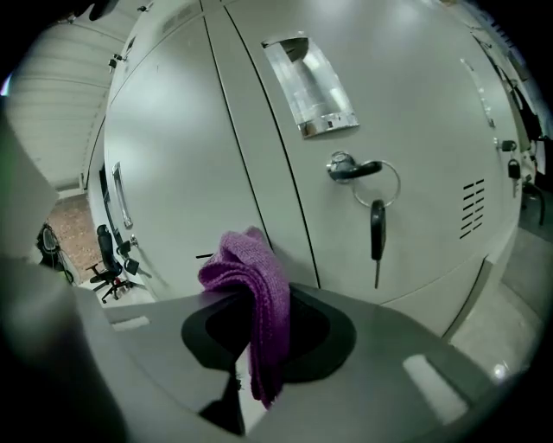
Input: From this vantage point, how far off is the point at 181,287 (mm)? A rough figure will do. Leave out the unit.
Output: 164
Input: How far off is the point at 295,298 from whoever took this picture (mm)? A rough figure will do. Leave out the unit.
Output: 80
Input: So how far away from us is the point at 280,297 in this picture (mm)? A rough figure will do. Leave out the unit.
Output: 80
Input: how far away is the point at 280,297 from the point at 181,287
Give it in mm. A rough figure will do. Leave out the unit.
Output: 179
